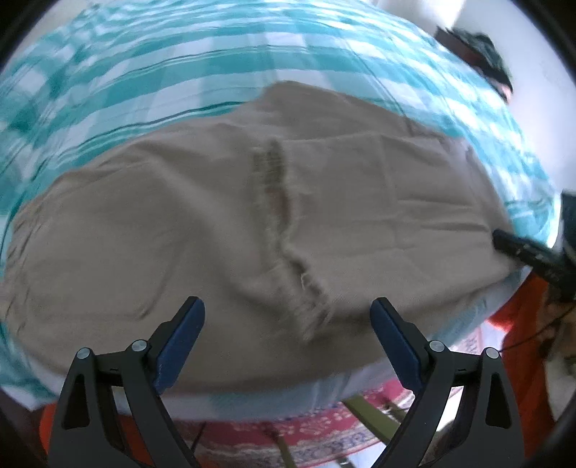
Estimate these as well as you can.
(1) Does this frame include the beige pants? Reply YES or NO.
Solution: YES.
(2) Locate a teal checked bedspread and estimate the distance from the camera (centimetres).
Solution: (180, 72), 23.7 centimetres
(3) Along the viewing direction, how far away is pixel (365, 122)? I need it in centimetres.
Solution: Approximately 21.0 centimetres.
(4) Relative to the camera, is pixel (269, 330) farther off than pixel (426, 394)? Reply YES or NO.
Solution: YES.
